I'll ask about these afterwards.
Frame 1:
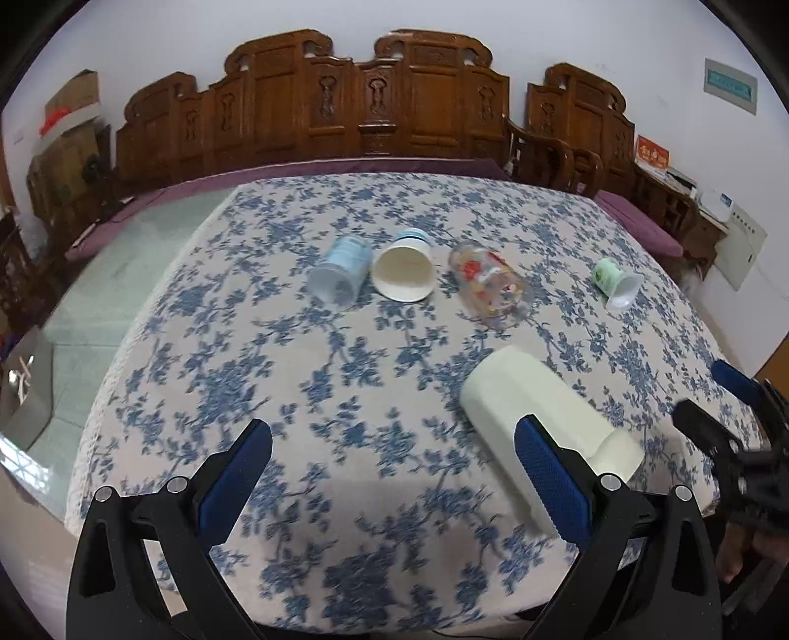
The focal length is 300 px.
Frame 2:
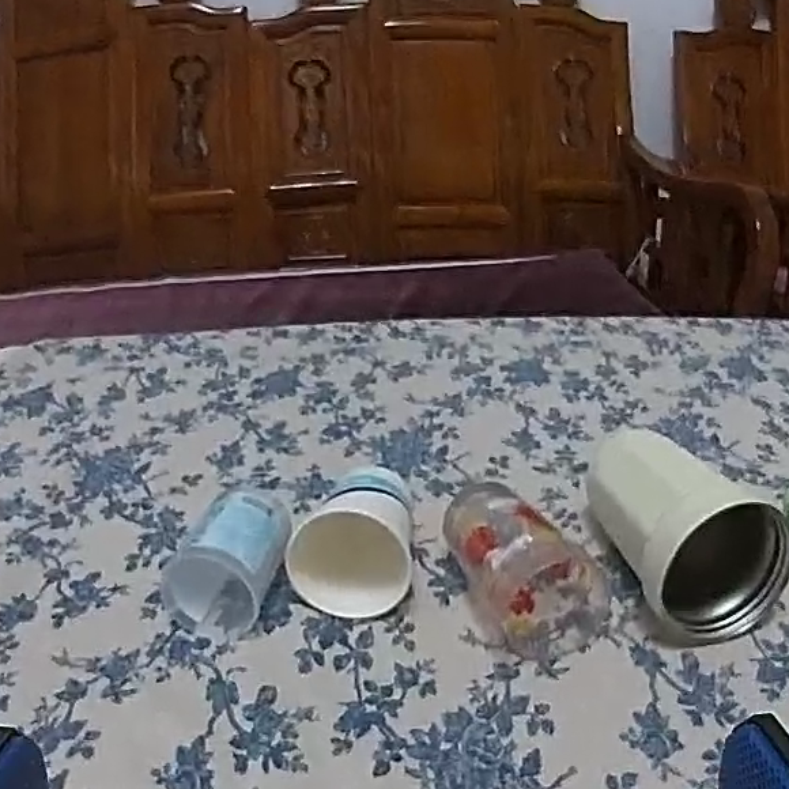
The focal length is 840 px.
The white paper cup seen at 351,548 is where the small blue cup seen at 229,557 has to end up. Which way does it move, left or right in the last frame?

Right.

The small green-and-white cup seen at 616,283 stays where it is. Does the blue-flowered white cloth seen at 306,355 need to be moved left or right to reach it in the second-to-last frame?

Right.

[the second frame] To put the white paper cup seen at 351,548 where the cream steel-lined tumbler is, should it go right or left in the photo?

Right.

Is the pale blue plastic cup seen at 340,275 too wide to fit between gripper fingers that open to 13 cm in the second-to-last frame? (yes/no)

No.

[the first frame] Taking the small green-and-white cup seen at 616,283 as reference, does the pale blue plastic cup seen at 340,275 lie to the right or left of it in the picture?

Left.

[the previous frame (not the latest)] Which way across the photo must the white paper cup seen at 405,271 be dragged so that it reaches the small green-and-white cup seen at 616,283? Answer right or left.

Right.

